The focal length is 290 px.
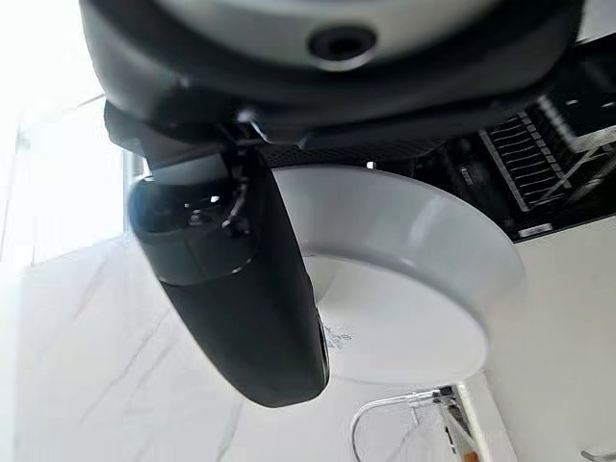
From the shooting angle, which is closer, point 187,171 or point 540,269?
point 187,171

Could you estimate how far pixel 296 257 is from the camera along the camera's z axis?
0.230 feet

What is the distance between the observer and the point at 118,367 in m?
1.178

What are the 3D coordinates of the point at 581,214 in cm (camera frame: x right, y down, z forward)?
(53.2, -4.8, 56.5)

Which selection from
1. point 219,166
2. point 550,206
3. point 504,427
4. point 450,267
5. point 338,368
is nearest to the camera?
point 219,166

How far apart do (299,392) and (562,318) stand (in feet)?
2.122

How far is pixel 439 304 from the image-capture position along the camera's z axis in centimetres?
11.5

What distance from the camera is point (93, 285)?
1.343 m

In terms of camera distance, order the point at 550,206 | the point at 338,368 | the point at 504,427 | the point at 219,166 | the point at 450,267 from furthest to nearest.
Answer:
the point at 550,206
the point at 504,427
the point at 338,368
the point at 450,267
the point at 219,166

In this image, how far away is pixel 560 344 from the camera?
1.680 ft

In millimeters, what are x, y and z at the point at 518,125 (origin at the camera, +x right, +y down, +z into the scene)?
(466, -252, 648)

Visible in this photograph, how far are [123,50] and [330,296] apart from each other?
11.4 centimetres

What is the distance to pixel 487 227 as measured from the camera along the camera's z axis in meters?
0.117

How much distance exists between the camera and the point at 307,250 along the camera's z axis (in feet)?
0.382

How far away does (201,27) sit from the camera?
40mm

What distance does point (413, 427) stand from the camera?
0.952 metres

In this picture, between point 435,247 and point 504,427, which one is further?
point 504,427

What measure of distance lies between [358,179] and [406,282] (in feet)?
0.145

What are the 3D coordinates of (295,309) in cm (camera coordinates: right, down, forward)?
(-0.3, 1.7, 6.8)

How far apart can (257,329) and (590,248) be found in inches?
28.65

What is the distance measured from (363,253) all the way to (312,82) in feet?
0.252

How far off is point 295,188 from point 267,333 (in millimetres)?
64

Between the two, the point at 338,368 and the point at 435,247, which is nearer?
the point at 435,247
